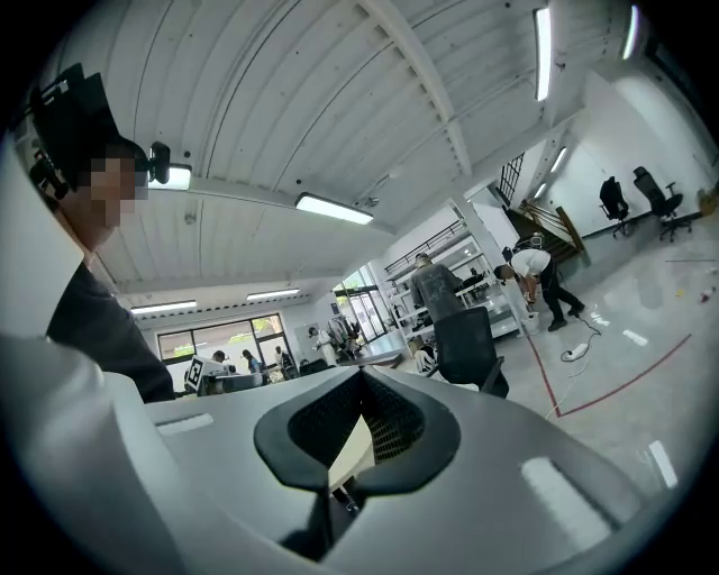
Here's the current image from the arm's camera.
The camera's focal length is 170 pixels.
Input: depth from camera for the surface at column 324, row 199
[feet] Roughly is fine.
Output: ~6 feet
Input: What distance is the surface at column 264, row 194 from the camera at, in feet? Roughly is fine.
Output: ~5 feet
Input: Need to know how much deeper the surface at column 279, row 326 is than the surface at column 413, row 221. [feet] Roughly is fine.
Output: ~6 feet
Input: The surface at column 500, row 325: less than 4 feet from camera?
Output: Nope
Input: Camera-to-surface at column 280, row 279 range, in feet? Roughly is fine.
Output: ~11 feet
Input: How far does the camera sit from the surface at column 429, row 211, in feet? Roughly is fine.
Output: ~10 feet
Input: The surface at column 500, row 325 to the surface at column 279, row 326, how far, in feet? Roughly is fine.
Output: ~19 feet
